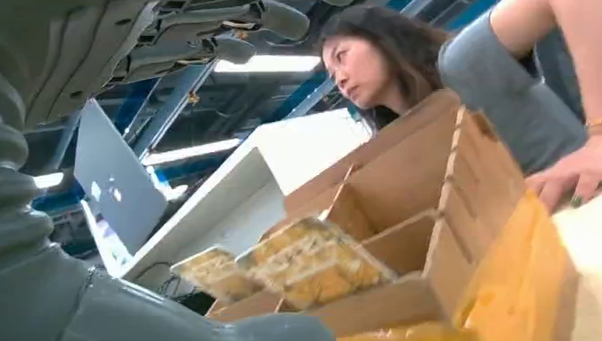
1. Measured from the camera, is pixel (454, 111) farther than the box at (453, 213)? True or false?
True
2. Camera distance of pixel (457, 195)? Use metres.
Roughly 0.152 m
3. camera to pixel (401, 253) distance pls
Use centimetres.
Roughly 15.4 cm
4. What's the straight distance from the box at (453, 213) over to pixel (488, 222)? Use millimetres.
Roughly 32 mm
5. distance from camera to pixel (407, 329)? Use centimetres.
Roughly 12.8 cm
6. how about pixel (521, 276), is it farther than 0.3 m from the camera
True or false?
False
